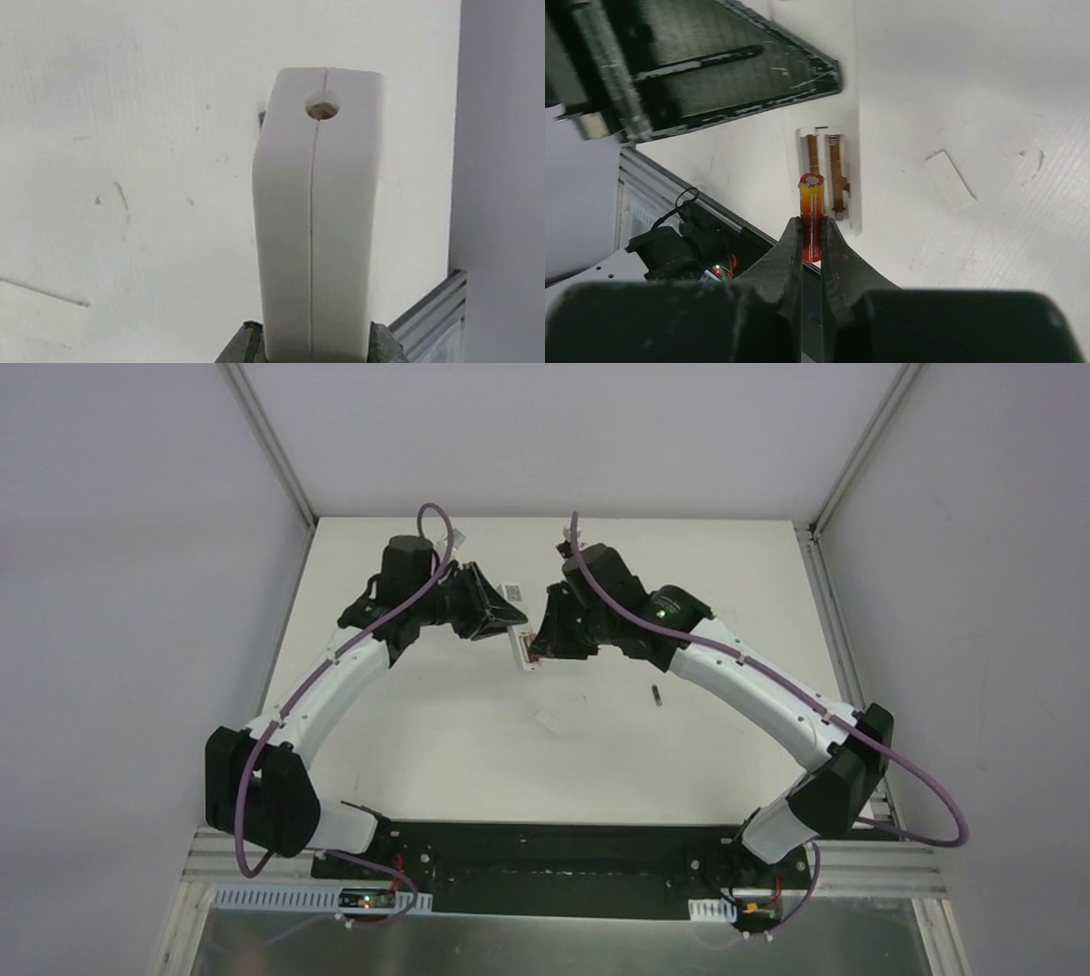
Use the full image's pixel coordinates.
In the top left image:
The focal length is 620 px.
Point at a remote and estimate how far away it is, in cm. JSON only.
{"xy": [320, 242], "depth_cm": 9.8}
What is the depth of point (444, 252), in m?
0.789
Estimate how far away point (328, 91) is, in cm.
10.3
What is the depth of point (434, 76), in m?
0.674
